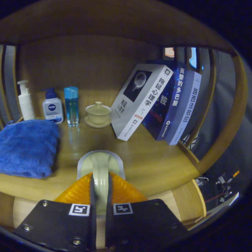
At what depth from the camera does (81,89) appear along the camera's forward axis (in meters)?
0.356

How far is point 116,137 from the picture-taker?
328 millimetres

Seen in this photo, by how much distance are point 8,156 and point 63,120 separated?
0.247m

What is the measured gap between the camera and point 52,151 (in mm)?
186

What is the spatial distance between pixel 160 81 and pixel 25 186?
38.5 cm

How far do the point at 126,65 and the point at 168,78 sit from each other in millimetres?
185

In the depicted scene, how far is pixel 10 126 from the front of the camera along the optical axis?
182 millimetres

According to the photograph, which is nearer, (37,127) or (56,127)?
(37,127)

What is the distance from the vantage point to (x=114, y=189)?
90mm

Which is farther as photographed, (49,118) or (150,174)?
(49,118)

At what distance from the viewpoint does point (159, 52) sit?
1.149ft

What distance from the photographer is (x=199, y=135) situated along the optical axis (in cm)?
97.9

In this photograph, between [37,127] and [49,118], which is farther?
[49,118]

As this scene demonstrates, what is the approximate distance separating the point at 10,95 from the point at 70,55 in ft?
0.816

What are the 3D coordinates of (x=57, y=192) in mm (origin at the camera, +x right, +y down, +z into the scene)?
(-112, 136, 140)

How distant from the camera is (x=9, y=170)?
0.344 ft

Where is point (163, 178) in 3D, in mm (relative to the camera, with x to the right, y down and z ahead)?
(87, 128, 218)
